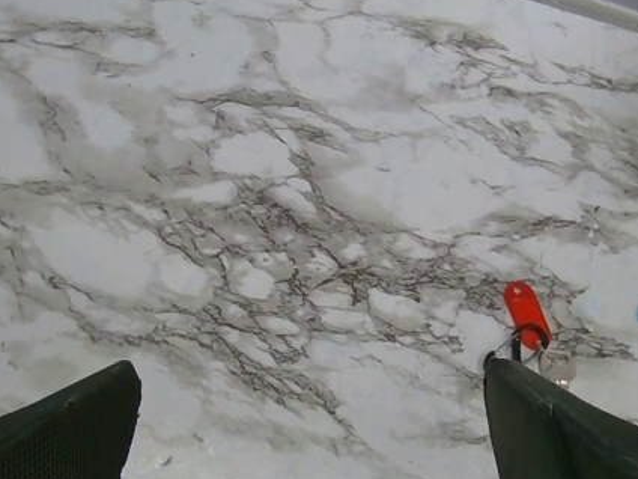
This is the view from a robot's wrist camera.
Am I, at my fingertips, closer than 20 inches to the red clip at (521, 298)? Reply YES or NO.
YES

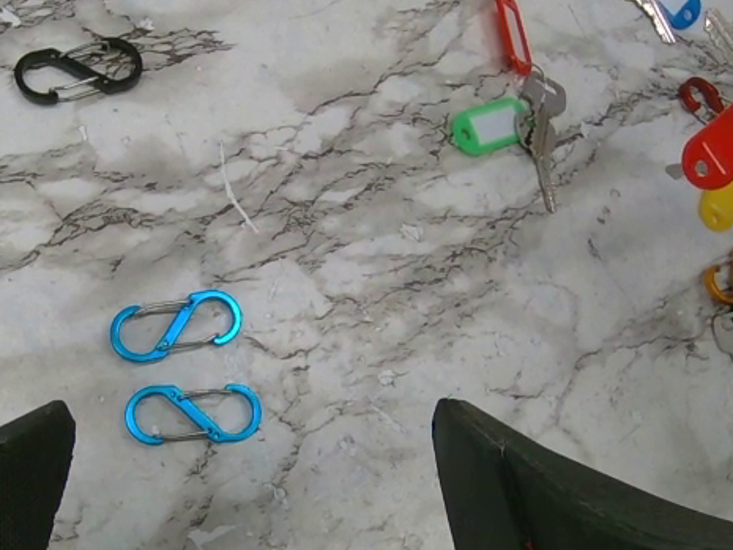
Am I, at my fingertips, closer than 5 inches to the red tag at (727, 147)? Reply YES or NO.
NO

